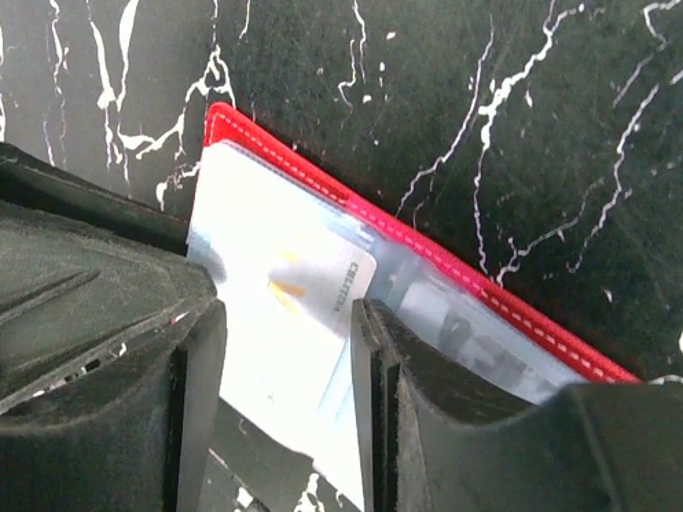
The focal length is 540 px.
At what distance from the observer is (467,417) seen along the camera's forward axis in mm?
65

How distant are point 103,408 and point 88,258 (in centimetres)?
9.1

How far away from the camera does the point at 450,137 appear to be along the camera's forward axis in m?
0.130

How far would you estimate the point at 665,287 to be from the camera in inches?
4.49

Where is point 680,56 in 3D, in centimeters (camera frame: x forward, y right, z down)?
(9.9, 6.1, -3.6)

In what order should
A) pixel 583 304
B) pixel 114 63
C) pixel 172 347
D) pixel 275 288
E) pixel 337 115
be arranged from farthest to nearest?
pixel 114 63, pixel 275 288, pixel 337 115, pixel 583 304, pixel 172 347

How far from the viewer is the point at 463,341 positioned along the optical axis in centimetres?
13.6

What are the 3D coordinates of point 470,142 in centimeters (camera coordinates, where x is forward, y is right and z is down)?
(12.7, 3.0, -2.7)

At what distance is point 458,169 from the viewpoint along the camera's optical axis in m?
0.132

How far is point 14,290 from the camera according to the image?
5.77 inches

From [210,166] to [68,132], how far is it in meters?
0.106

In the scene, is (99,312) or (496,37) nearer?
(496,37)

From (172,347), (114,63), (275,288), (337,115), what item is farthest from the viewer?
(114,63)

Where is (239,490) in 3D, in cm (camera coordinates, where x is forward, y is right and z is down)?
(25.4, -4.8, 11.1)

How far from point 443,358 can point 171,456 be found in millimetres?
51

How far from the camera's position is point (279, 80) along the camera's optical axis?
0.154 meters

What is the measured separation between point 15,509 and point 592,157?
114 mm

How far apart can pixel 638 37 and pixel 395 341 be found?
0.240 feet

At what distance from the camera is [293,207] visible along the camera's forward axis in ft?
0.506

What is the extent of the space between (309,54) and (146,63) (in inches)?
2.89

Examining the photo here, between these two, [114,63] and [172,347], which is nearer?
[172,347]

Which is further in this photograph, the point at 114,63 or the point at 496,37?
the point at 114,63

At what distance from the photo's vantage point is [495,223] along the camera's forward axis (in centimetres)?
13.1
